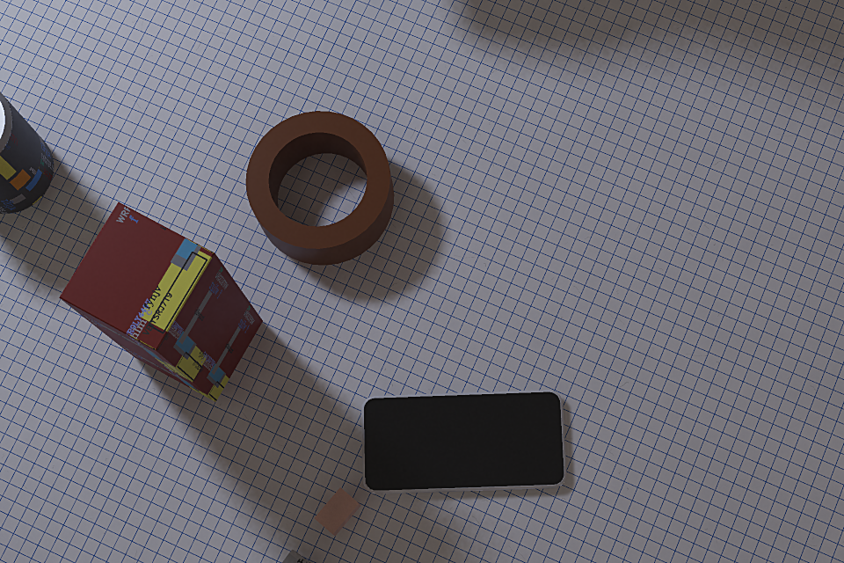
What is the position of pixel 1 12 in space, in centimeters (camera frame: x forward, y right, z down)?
(115.2, -35.4, -22.6)

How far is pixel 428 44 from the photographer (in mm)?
1128

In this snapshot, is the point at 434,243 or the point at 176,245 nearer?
the point at 176,245

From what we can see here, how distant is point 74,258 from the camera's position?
1.095 m

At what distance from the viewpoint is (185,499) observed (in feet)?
3.424

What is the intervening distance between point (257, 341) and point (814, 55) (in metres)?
0.504

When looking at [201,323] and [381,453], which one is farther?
[381,453]

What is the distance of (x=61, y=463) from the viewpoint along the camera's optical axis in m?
1.055

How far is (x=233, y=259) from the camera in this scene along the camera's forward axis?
1.089 metres

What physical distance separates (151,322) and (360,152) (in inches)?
10.04

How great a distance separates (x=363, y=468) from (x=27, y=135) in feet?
1.184

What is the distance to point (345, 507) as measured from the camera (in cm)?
101.9

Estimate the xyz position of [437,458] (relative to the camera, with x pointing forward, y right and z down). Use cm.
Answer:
(103.5, 1.2, 13.4)

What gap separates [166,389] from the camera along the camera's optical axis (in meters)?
1.065

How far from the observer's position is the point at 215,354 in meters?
0.997

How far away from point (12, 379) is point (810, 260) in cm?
63.0

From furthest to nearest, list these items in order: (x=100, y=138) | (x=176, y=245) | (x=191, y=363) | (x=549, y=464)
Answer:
(x=100, y=138), (x=549, y=464), (x=191, y=363), (x=176, y=245)

